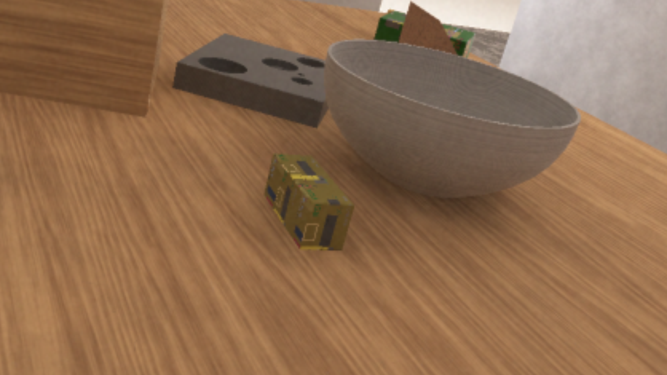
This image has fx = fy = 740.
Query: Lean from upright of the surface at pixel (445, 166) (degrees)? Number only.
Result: 31
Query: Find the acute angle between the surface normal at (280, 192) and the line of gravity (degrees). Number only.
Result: 90
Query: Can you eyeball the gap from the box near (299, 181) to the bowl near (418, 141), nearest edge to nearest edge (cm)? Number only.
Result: 5.1
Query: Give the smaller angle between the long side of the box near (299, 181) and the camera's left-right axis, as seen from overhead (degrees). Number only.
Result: 67
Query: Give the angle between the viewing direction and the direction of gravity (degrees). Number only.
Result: 67
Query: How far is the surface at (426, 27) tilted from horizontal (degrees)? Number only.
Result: 90
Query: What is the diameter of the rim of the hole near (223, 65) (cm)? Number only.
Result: 5.0
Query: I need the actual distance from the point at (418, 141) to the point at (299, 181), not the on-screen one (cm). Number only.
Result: 10.3
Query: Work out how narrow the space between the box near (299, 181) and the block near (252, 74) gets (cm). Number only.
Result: 16.7
